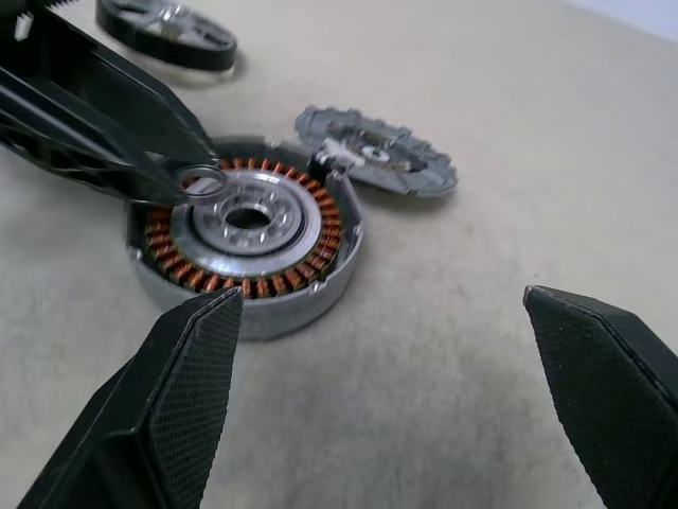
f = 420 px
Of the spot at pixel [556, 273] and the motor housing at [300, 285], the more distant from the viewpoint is the spot at pixel [556, 273].
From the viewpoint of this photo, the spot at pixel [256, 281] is 117 millimeters away.
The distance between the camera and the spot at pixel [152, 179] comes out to 109 millimeters.
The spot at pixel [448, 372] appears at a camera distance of 123 millimeters.
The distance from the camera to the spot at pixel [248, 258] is 121 millimeters.
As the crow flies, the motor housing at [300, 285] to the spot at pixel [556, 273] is 105 millimeters.
